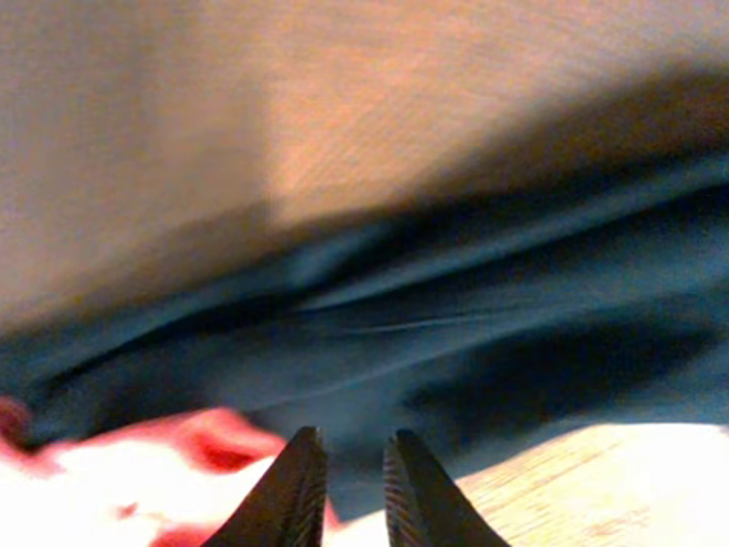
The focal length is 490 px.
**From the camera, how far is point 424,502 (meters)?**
0.065

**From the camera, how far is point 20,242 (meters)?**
0.205

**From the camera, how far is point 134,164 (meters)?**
0.182

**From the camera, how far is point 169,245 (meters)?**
0.187

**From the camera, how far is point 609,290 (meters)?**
0.147

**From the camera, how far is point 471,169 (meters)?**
0.154

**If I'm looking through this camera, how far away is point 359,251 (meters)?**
0.167

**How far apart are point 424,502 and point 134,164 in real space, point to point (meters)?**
0.166

